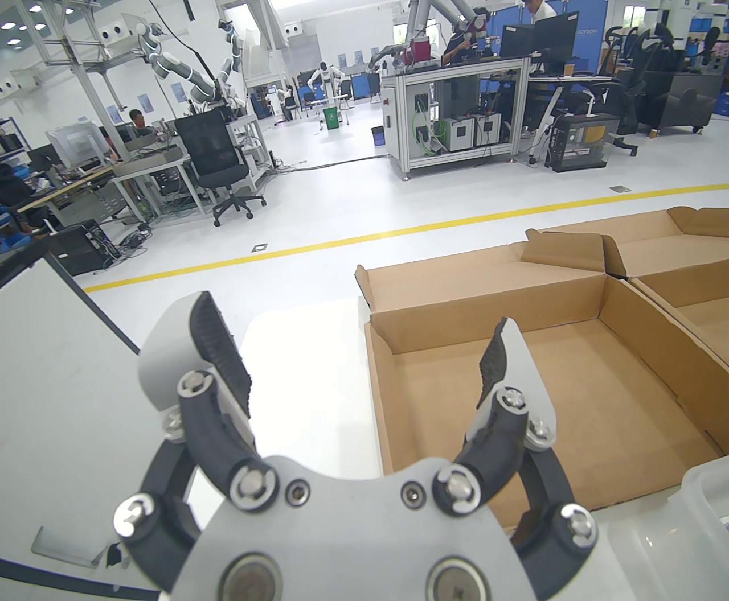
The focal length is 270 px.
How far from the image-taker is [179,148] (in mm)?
2910

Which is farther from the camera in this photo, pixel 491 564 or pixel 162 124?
pixel 162 124

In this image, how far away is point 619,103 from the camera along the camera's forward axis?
244.2 cm

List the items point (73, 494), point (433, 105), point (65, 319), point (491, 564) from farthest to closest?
point (433, 105), point (65, 319), point (73, 494), point (491, 564)

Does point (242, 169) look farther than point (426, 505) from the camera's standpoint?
Yes

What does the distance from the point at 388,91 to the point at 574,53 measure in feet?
5.59

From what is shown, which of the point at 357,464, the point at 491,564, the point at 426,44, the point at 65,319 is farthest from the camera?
the point at 426,44

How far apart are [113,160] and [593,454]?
4698 mm

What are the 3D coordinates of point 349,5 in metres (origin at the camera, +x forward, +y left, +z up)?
(4.153, 0.095, 4.919)

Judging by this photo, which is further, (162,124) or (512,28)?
(162,124)

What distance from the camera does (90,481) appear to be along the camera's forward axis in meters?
0.39

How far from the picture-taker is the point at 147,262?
2509mm

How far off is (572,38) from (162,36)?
4128 mm

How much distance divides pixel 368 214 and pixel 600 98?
262.2 cm

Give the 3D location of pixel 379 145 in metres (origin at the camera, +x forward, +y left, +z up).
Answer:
(3.953, -0.345, 2.325)

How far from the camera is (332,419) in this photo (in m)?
0.33

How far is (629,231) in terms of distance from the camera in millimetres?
506

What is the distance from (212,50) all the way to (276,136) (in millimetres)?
1952

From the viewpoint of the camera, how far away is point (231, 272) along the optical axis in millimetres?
2060

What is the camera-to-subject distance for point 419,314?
1.160 ft

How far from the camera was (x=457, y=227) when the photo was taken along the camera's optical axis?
1964mm

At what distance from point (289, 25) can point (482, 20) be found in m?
4.15

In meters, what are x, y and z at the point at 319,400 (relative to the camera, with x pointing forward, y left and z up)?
(0.355, 0.047, -0.127)
